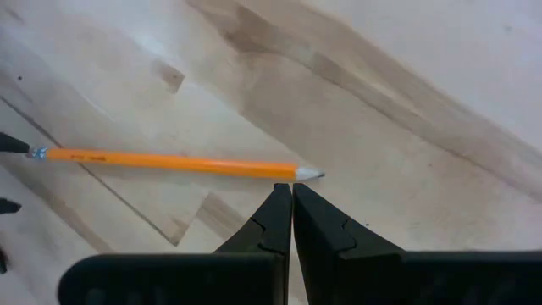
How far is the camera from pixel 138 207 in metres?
0.164

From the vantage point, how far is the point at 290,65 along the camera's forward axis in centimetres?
12.6

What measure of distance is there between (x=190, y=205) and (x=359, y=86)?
0.106 meters

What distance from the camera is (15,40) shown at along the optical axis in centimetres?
17.5

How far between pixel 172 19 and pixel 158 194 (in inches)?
3.75

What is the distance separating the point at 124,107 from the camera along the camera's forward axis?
15.7 centimetres

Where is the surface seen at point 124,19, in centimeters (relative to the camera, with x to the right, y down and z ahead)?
(-7.9, -7.2, 14.9)

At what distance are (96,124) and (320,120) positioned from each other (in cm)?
13.3

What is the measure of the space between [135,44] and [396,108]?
13.7 centimetres

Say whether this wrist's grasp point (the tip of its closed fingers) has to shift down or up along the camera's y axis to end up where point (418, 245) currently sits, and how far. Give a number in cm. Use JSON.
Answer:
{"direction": "down", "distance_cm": 2.3}

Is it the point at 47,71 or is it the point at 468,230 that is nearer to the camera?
the point at 468,230

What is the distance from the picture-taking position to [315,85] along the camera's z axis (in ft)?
0.407

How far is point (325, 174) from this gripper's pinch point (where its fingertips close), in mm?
26

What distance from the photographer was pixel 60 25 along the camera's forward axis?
16.3 centimetres

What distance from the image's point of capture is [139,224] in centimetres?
16.6

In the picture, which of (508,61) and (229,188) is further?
(229,188)

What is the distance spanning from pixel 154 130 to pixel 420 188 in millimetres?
136

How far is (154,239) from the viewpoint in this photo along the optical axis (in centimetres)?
16.4

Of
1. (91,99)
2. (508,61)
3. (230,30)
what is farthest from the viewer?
(91,99)

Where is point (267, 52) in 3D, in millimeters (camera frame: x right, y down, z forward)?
(-1, -46, 128)

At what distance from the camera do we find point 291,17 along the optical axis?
0.403 feet

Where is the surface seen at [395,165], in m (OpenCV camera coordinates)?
(0.054, 0.006, 0.119)

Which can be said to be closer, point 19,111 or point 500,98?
point 500,98

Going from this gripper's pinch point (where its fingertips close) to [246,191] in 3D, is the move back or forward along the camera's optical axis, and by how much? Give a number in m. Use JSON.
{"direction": "forward", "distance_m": 0.032}

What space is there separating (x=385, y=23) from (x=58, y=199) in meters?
0.220

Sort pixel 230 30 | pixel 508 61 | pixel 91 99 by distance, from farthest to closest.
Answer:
1. pixel 91 99
2. pixel 230 30
3. pixel 508 61

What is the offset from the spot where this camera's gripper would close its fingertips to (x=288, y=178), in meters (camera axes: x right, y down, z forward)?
(-0.001, -0.006, 0.025)
